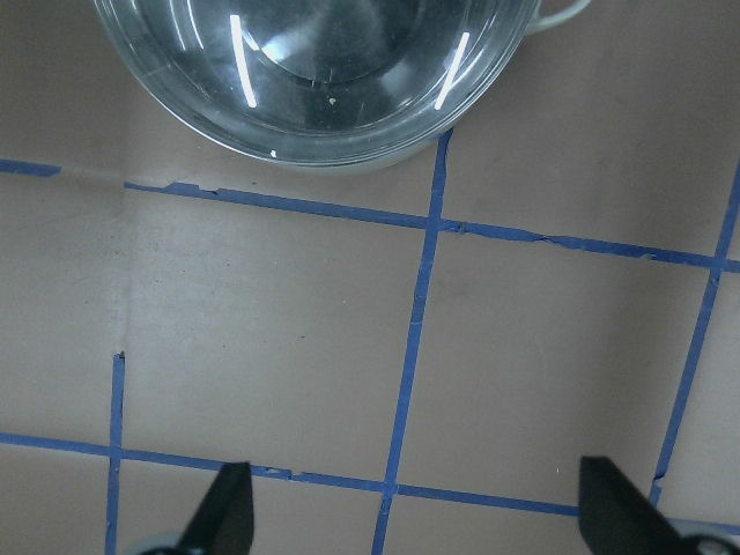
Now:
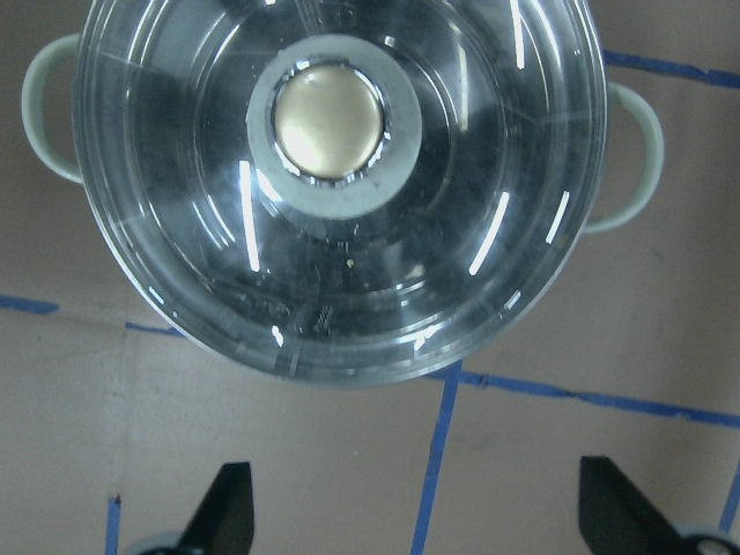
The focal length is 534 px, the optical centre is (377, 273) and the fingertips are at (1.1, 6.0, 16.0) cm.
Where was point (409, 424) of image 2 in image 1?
[394, 272]
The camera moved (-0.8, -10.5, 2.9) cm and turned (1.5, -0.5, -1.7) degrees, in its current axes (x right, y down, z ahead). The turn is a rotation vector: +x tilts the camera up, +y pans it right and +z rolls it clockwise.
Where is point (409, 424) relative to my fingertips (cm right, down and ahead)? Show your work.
Same point in image 1: (394, 272)
Lens distortion: small
With the camera's turn undone = (394, 272) rotated by (-1.5, 0.5, 1.7) degrees = (398, 287)
Shift in y = 287 - 424 = -137 px
Pixels from centre = 287 - 273 = 14 px
Depth = (focal length * move down - pixels from centre * move ahead) / shift = (534 * (-10.5) - 14 * 2.9) / (-137) = (-5607 - 40.6) / (-137) = -5647.6 / (-137) = 41.2 cm
Right of the camera = (x - centre x) * depth / focal length = (409 - 377) * 41.2 / 534 = 2.5 cm
Down from the camera = (y - centre y) * depth / focal length = (424 - 273) * 41.2 / 534 = 11.7 cm
From the fingertips = (right, down, depth) - fingertips = (2.5, 11.7, 41.2) - (1.1, 6.0, 16.0) = (1.4, 5.7, 25.2) cm
Between the fingers? no
